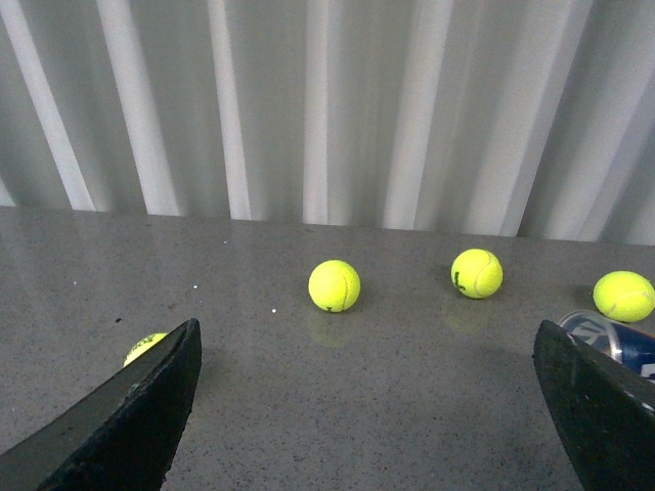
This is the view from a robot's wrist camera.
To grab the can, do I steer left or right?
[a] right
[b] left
a
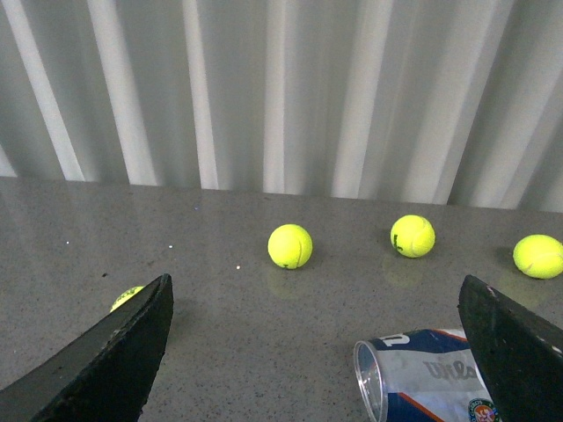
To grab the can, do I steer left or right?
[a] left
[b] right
b
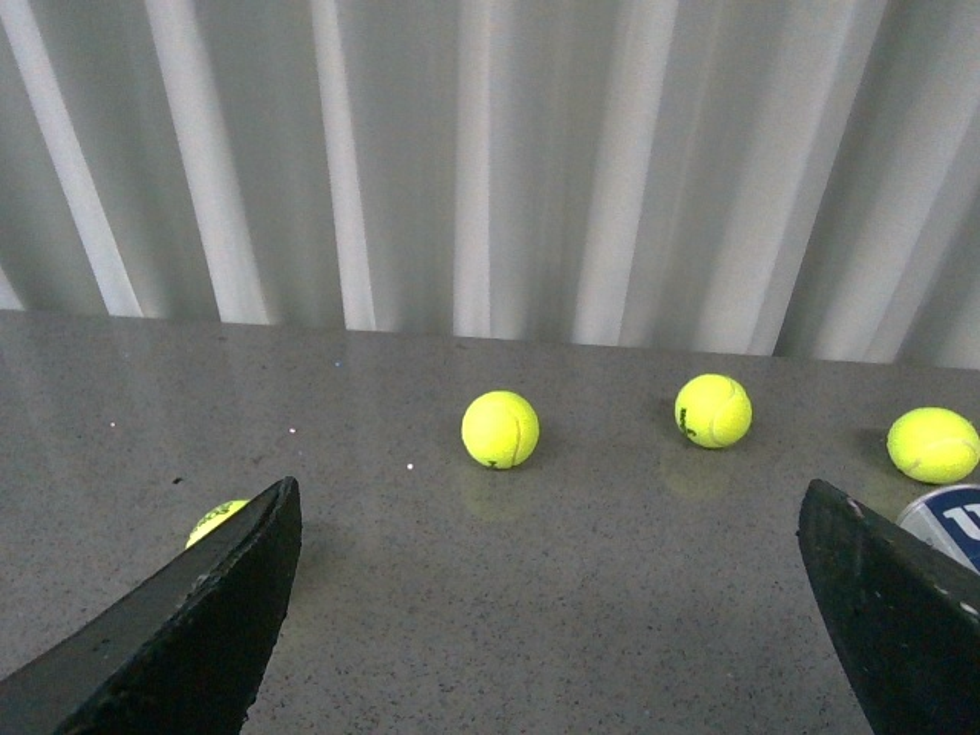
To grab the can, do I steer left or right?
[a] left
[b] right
b
